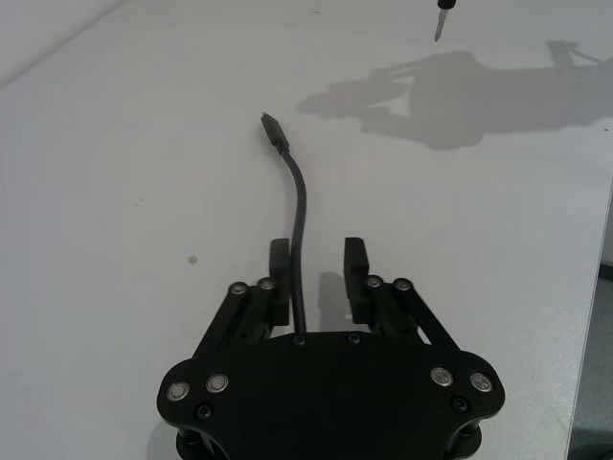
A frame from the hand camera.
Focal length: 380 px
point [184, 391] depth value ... 10 cm
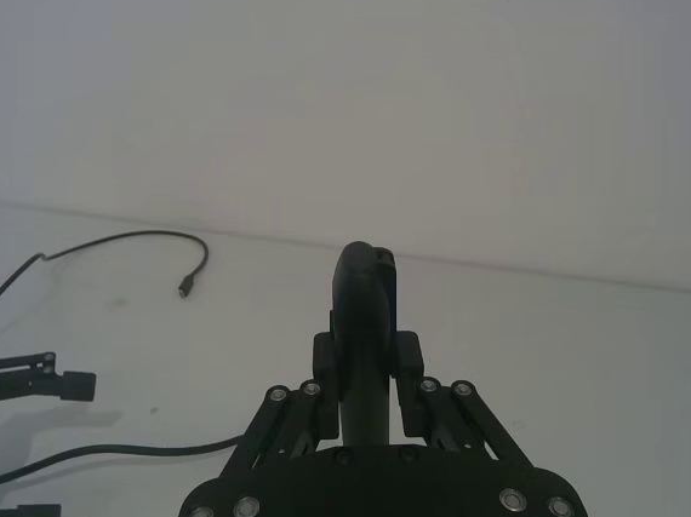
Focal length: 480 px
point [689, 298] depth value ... 55 cm
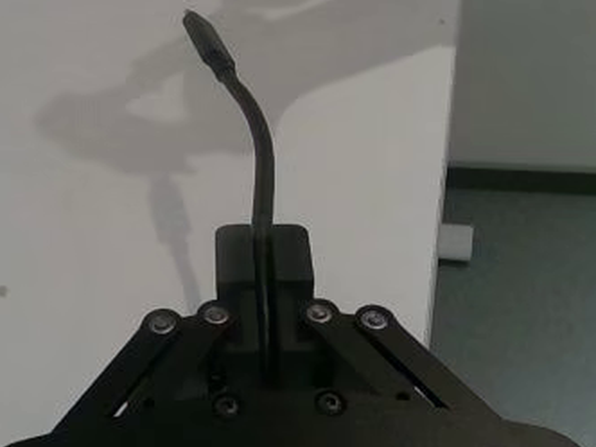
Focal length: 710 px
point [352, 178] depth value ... 31 cm
